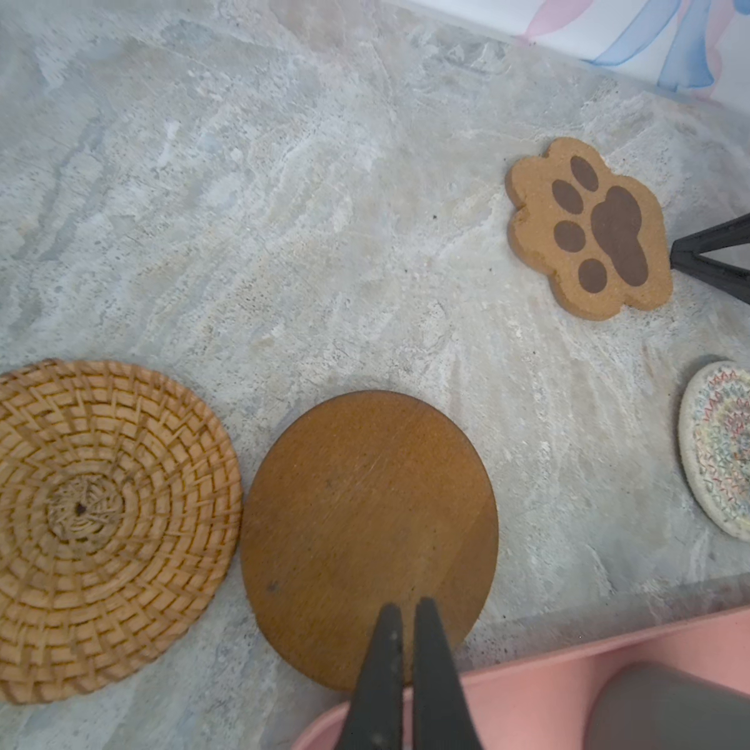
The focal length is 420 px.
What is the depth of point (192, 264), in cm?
18.6
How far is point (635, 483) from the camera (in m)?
0.233
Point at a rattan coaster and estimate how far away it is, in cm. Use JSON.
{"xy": [59, 522], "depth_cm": 14.5}
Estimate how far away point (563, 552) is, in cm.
20.9
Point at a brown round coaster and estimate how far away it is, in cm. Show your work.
Pixel: (371, 517)
Endpoints: (242, 569), (495, 504)
Span in the image = sqrt((495 - 242)**2 + (569 - 504)**2) = 261 px
True span ~ 10.7 cm
Distance = focal length * true span / span in the image = 420 * 10.7 / 261 = 17.2 cm
